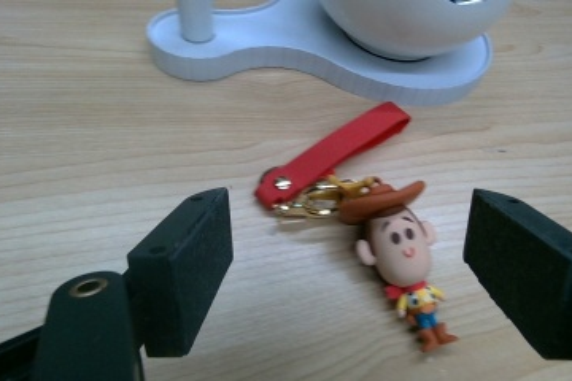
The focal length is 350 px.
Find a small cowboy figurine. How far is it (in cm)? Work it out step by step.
Location: (394, 250)
Opposite edges: (377, 185), (410, 322)
Span in pixels = sqrt((410 - 377)^2 + (322 - 185)^2) = 141 px
Actual span ≈ 6.0 cm
Depth = focal length * actual span / span in pixels = 350 * 6.0 / 141 = 14.9 cm
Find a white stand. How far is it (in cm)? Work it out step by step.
Location: (282, 34)
Opposite edges: (148, 28), (486, 67)
Span in pixels = sqrt((486 - 148)^2 + (67 - 28)^2) = 340 px
Actual span ≈ 23.2 cm
Depth = focal length * actual span / span in pixels = 350 * 23.2 / 340 = 23.9 cm
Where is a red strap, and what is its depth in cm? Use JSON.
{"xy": [382, 123], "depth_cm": 19.5}
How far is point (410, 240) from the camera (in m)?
0.142
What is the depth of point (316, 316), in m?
0.142
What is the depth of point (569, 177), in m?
0.219
